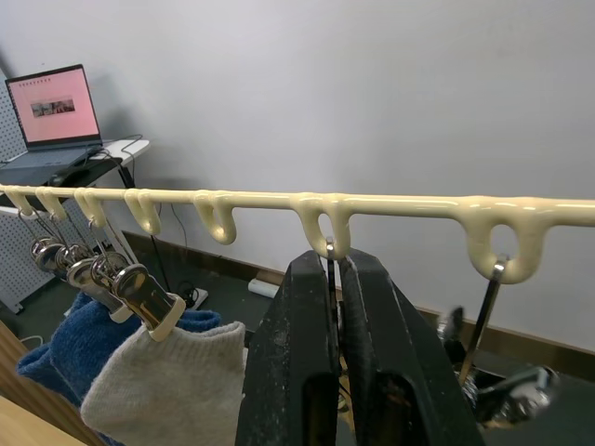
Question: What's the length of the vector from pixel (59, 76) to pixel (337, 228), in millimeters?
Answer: about 1233 mm

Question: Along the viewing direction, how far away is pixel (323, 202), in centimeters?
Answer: about 9.6 cm

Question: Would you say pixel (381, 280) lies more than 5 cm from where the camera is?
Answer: yes

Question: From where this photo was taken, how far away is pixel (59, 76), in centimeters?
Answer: about 103.1 cm

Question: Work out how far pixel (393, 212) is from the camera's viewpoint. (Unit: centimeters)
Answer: about 9.0 cm

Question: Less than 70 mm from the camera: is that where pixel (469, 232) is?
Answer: no

